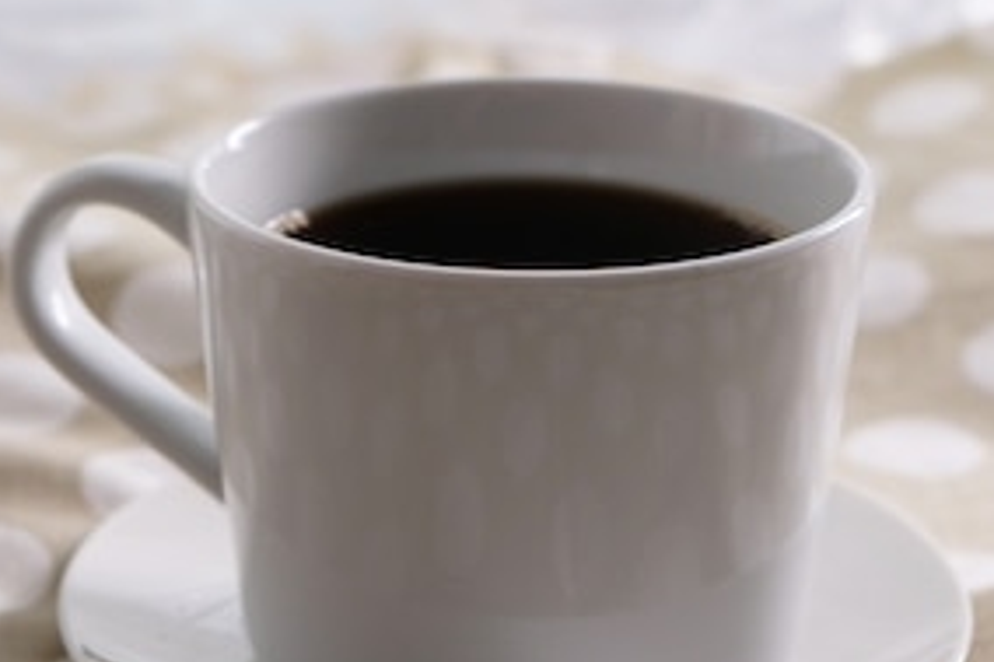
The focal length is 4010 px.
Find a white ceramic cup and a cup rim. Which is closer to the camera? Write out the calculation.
White ceramic cup: pixel (498, 415), depth ≈ 52.7 cm
Cup rim: pixel (533, 89), depth ≈ 61.6 cm
Compare the depths: 52.7 < 61.6
Answer: white ceramic cup
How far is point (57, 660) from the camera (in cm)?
59.1
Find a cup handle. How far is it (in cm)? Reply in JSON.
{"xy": [89, 331], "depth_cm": 60.1}
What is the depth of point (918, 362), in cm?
71.1
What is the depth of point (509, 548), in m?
0.532
